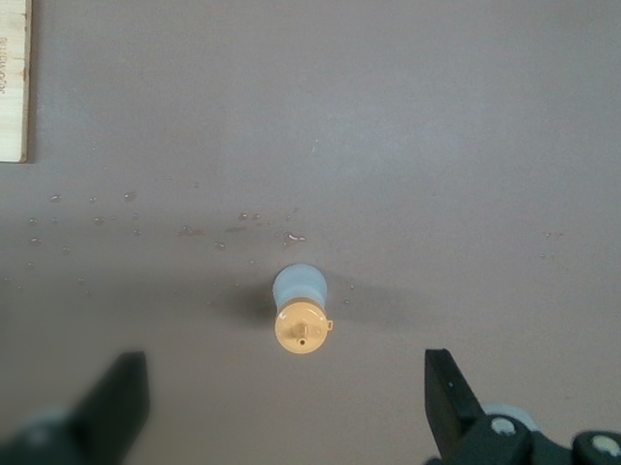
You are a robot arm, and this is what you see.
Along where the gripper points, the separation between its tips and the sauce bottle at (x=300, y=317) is 0.293 m.
